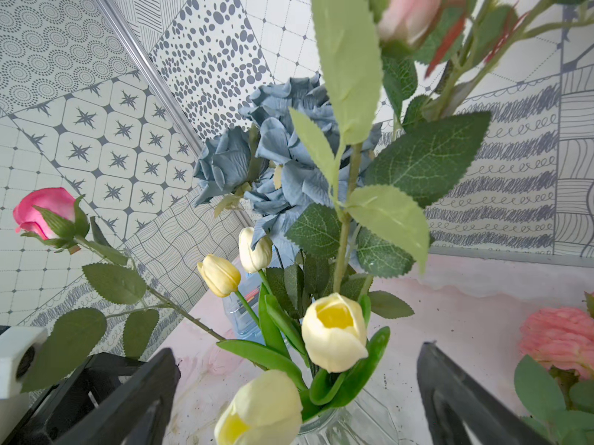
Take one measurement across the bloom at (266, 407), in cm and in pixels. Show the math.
True size ≈ 3.7 cm
Edges: (227, 407), (302, 407)
Size in pixels = 302 − 227 = 75 px
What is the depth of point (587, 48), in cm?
27.0
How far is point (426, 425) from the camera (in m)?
0.315
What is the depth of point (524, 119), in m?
0.334
